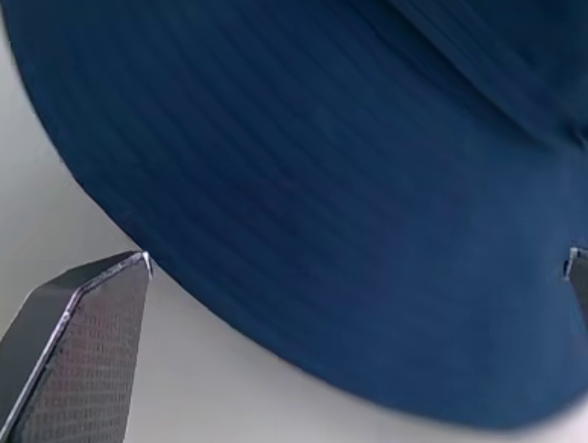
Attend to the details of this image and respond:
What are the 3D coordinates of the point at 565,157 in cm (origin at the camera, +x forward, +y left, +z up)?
(18.0, -8.0, 1.9)

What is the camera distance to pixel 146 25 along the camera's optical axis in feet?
0.451

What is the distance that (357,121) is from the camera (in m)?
0.148

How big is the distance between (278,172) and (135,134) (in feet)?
0.110

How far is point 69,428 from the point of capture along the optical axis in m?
0.066

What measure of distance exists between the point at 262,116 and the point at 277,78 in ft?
0.034

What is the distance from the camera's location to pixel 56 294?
0.240 feet

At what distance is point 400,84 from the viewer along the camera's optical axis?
0.154 meters

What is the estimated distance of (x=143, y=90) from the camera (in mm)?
135

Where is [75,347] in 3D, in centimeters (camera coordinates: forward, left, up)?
(6.8, 2.5, -1.5)

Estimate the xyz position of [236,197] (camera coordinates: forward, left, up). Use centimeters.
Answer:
(13.7, 1.3, 0.6)

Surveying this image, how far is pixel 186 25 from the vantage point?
5.46 inches

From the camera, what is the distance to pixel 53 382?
63 millimetres

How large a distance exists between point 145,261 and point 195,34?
64mm

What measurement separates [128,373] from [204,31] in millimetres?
84

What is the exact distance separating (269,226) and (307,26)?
0.050m

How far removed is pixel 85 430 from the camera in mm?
71
